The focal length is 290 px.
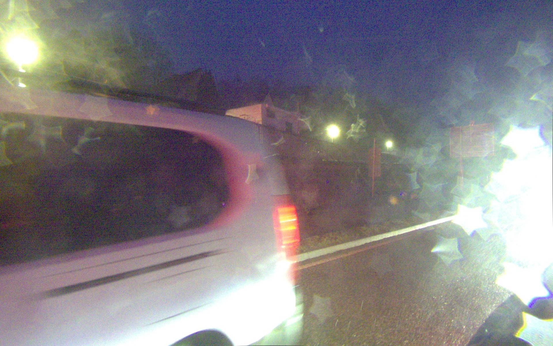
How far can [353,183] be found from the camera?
17.6 metres

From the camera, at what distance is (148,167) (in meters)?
1.29

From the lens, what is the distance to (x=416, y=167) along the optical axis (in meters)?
46.6

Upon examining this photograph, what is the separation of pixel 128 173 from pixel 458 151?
28.5 metres

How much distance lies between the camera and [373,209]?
34.5 feet

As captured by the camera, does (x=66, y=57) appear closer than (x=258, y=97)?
Yes

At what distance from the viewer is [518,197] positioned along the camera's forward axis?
16.8 m

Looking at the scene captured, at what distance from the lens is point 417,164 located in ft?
155

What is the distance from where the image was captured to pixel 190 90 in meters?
1.40

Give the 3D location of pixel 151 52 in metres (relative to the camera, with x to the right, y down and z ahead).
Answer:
(-0.59, -0.55, 1.40)

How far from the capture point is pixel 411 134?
5643 centimetres

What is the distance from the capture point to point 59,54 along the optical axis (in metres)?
1.13

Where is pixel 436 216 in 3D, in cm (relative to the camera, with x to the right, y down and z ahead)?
(504, 139, 880)

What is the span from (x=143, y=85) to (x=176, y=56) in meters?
0.23

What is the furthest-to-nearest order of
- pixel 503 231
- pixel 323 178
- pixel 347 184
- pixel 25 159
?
pixel 347 184 → pixel 323 178 → pixel 503 231 → pixel 25 159

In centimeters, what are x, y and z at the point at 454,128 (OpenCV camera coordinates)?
(1562, -345, 2465)

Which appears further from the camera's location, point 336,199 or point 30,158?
point 336,199

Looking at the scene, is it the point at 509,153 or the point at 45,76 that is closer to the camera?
the point at 45,76

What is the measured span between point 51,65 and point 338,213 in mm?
8918

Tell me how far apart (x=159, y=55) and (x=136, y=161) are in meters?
0.55

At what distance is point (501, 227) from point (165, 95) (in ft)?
32.0

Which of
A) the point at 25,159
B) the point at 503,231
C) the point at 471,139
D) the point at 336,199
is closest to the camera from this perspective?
the point at 25,159

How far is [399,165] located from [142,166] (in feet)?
117
